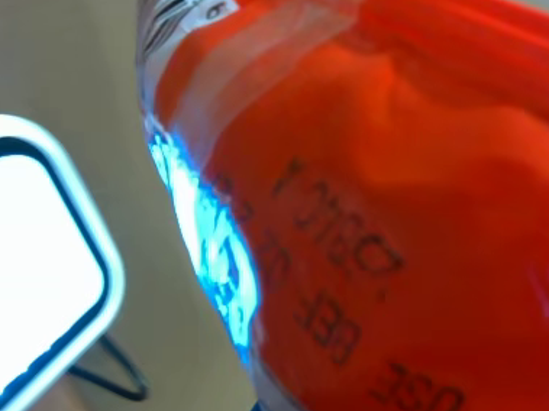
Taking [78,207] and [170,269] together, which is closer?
[78,207]

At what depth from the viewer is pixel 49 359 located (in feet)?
0.576

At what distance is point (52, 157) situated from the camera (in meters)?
0.188

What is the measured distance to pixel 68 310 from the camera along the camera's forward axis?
0.184 meters

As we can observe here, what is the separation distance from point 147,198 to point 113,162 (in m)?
0.023

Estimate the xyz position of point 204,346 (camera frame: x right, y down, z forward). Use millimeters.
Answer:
(-40, 83, 283)

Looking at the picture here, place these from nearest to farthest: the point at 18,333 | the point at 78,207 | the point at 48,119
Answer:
1. the point at 18,333
2. the point at 78,207
3. the point at 48,119

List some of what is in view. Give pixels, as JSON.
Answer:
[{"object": "red plastic packet", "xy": [484, 222]}]

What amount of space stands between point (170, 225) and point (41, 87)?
0.084 m

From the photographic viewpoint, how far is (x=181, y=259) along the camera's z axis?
0.258m

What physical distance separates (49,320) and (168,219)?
0.083m

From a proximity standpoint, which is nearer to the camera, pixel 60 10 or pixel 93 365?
pixel 60 10

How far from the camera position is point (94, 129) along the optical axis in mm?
228

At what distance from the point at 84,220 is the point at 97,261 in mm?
17

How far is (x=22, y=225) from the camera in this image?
0.170 m

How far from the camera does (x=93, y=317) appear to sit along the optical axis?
0.195 m

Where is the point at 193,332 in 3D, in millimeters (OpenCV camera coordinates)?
(-45, 73, 278)

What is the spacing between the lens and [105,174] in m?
0.237
